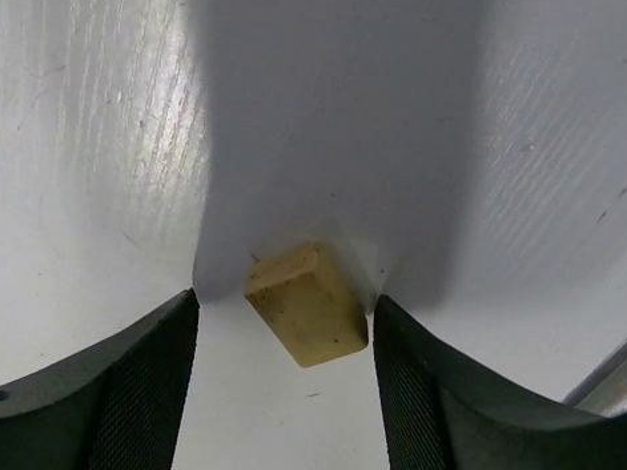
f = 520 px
(1) Checking: how far is the spot at [374, 246] from my camera right now? Answer in inches. Leave out the unit.
Solution: 5.5
(2) Locate a small tan block with one point. If it isn't there, say "not visible".
Solution: [305, 305]
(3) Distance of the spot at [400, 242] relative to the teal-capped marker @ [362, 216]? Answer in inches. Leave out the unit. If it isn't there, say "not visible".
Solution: not visible
